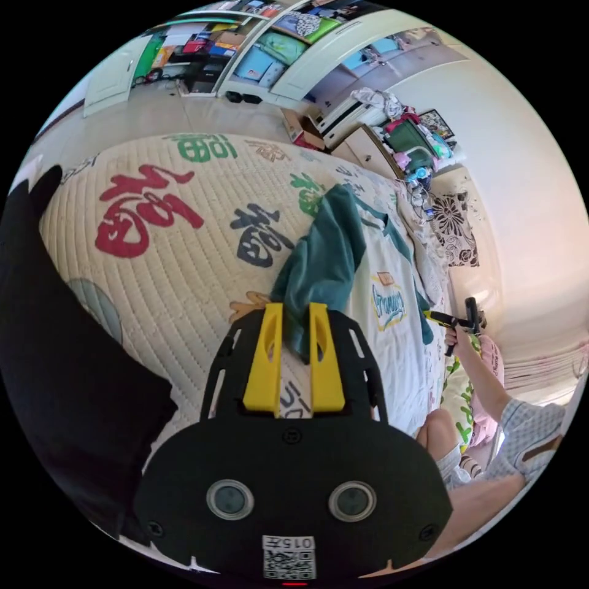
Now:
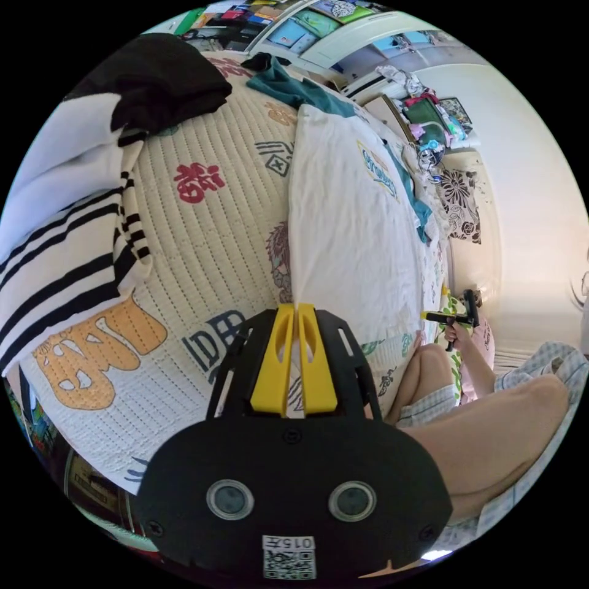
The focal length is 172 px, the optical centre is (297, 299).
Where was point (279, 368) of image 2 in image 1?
moved
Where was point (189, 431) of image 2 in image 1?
on the gripper
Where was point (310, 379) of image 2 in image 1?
moved
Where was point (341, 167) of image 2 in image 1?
hidden
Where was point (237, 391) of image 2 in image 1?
on the gripper
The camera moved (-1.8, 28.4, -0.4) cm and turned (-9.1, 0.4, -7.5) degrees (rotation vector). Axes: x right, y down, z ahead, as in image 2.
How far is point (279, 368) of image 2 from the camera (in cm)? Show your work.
Same point in image 1: it moved, so can't triangulate
Depth by eye: about 7.6 cm
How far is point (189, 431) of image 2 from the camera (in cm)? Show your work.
Same point in image 1: it moves with the camera, so can't triangulate
Depth by eye: about 4.2 cm
